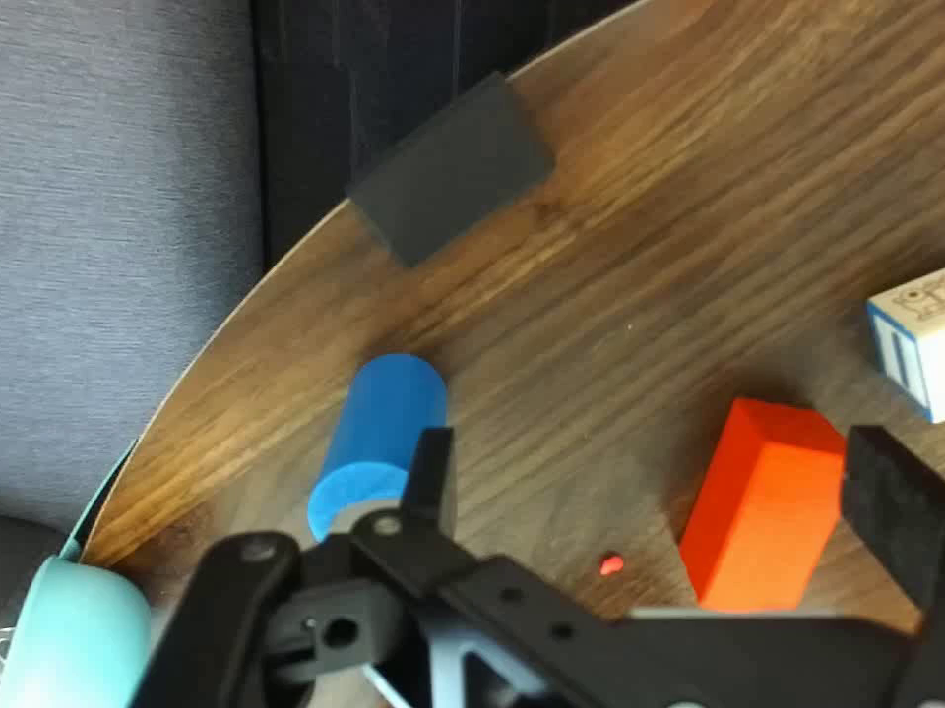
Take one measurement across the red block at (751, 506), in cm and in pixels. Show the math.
Physical size ≈ 4.0 cm
Edges: (700, 486), (830, 537)
Apparent size = sqrt((830 - 700)^2 + (537 - 486)^2) = 140 px
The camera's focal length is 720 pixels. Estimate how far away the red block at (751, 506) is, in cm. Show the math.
Depth = focal length * physical size / apparent size = 720 * 4.0 / 140 = 20.6 cm
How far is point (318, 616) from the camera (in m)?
0.111
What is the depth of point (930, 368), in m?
0.188
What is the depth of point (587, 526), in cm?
24.1
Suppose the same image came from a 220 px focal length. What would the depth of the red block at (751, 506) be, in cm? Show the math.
Depth = focal length * physical size / apparent size = 220 * 4.0 / 140 = 6.3 cm
